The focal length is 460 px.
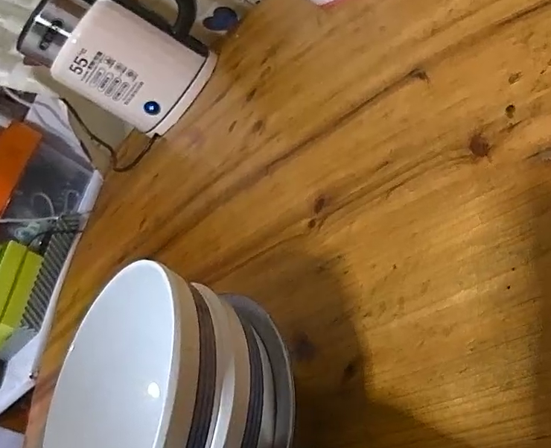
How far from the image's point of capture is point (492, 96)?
0.186 m

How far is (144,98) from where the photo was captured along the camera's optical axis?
1.795 feet

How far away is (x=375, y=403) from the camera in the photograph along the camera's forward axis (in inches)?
5.89

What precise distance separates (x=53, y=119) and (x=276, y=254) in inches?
31.65

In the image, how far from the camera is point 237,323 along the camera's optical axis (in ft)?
0.461

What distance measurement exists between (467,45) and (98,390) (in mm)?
249

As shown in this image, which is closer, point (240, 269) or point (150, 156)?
point (240, 269)

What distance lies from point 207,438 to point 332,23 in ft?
1.148

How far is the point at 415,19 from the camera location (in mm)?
272

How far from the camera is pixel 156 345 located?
172mm

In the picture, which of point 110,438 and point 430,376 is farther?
point 110,438

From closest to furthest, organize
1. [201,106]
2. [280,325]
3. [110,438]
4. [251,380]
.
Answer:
[251,380] < [110,438] < [280,325] < [201,106]

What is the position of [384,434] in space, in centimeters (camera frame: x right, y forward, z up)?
(3.8, 14.0, -7.0)

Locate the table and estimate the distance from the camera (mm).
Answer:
(531,215), 143 mm

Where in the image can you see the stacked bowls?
(151, 423)

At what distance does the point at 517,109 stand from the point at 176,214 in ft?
0.961

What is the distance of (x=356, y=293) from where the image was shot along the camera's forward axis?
18.7 cm

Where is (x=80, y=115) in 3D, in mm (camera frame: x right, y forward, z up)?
(-323, 717, 200)

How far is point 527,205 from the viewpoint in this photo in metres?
0.146
